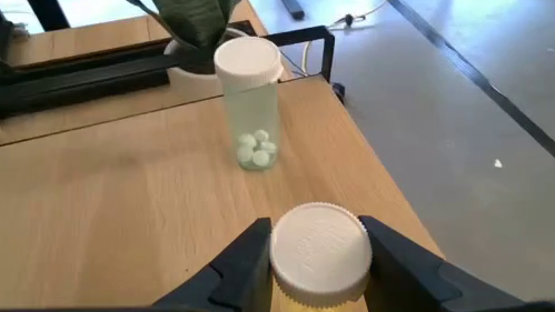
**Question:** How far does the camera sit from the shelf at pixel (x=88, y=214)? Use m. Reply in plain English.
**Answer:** The camera sees the shelf at pixel (x=88, y=214) at a depth of 0.165 m.

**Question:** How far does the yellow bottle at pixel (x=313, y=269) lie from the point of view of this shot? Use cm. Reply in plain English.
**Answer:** Relative to the camera, the yellow bottle at pixel (x=313, y=269) sits at a depth of 8.2 cm.

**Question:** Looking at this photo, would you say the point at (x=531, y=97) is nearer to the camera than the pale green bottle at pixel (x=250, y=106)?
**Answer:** Nope.

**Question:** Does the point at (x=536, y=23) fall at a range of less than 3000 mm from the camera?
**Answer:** Yep.

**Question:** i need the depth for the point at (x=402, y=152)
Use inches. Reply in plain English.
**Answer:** The camera is separated from the point at (x=402, y=152) by 58.6 in.

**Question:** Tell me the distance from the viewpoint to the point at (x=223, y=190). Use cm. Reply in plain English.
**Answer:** The distance between the lens and the point at (x=223, y=190) is 16.9 cm.

